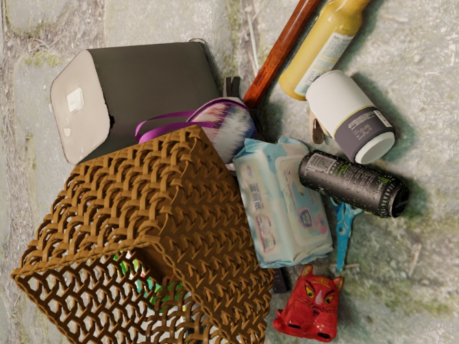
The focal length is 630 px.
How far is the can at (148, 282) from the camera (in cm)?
119.9
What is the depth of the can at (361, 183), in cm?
79.4
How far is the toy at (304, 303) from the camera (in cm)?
89.2
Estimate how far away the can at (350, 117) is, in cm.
79.0
